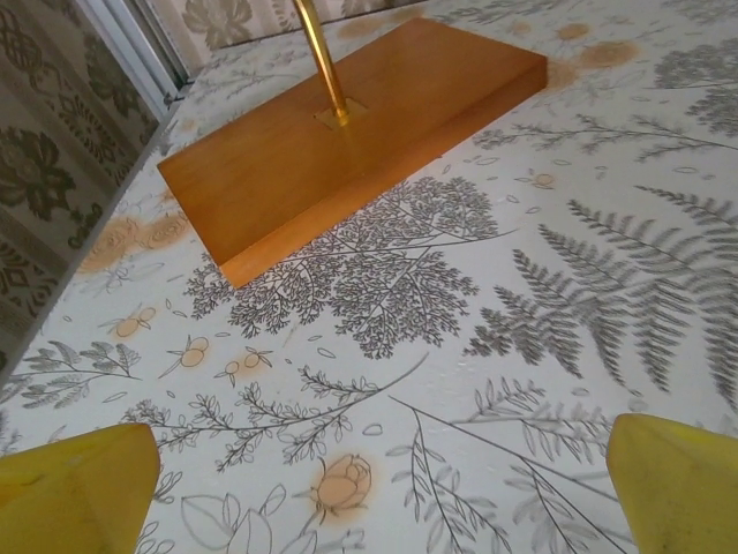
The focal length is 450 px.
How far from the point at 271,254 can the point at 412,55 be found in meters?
0.168

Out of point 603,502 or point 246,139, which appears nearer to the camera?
point 603,502

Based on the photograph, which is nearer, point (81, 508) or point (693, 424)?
point (81, 508)

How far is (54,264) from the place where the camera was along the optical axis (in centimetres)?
33.7

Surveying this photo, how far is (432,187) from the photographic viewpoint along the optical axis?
23.1 cm

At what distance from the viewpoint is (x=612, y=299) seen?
168mm

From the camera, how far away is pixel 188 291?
0.748 feet

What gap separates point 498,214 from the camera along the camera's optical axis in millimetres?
209

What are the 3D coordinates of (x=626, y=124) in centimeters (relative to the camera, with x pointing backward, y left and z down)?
(-22.6, -12.9, -7.8)

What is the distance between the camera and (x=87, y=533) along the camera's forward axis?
0.074 m

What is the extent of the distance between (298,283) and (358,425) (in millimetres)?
77

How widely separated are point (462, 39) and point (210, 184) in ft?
0.600

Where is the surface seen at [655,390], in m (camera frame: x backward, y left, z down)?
(-0.145, -0.092, 0.037)

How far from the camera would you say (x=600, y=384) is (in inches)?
5.90

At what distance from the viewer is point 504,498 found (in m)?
0.136

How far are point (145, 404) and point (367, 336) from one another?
100mm

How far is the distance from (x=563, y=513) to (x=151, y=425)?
0.156 meters

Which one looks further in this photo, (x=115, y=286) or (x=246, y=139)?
(x=246, y=139)

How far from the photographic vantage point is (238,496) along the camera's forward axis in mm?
156

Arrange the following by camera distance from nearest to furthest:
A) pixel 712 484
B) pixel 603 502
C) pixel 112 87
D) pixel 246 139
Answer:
pixel 712 484 < pixel 603 502 < pixel 246 139 < pixel 112 87

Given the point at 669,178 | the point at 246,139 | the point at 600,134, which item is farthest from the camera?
the point at 246,139

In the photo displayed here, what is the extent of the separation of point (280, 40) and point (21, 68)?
202 mm

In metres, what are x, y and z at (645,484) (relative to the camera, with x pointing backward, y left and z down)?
(-0.084, -0.051, 0.039)
